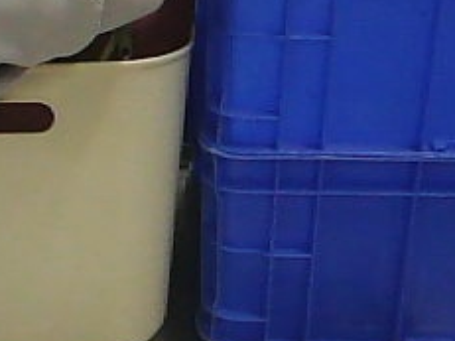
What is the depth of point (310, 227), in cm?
66.4
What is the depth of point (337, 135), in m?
0.63
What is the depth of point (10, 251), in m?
0.66
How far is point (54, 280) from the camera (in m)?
0.67
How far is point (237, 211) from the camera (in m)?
0.67
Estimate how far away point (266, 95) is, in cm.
62.6
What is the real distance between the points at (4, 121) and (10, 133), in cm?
0.9
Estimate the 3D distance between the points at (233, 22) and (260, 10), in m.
0.02
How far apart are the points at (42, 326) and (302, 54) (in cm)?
26.0
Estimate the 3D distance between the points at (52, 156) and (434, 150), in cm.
24.8
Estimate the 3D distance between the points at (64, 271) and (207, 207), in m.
0.11
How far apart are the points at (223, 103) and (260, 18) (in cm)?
6.4
